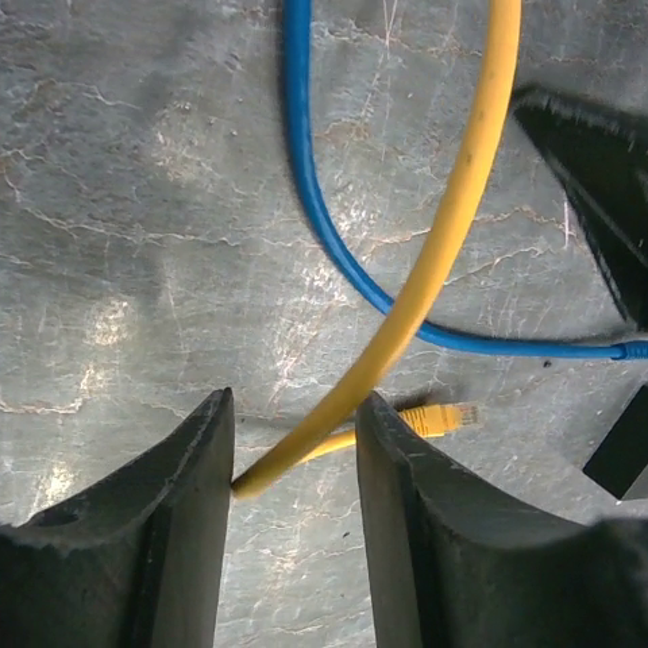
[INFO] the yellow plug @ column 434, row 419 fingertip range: 120 mm
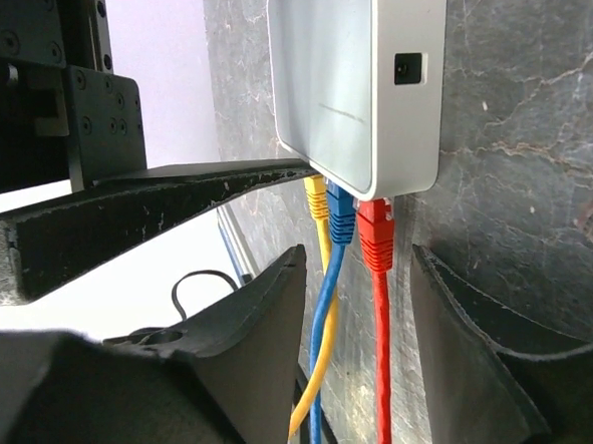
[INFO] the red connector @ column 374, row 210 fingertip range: 16 mm
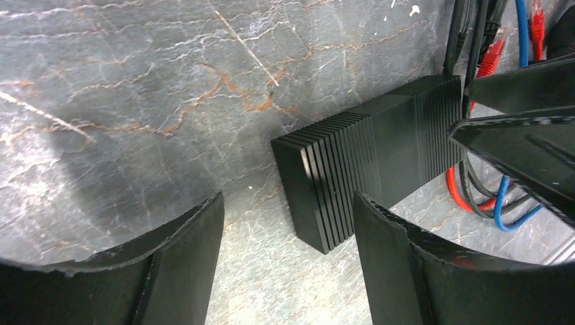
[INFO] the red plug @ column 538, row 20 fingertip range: 320 mm
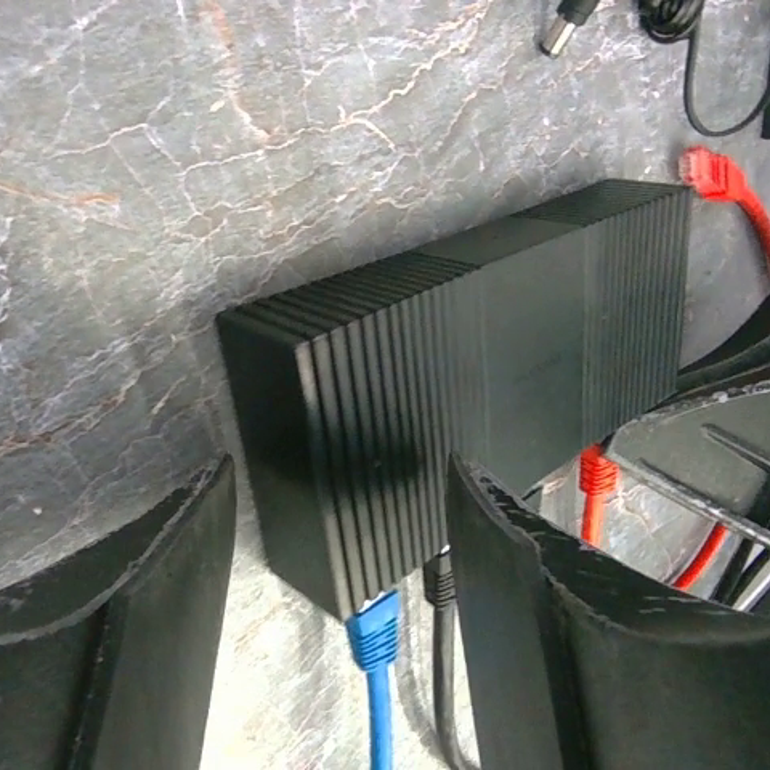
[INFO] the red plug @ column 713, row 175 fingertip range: 190 mm
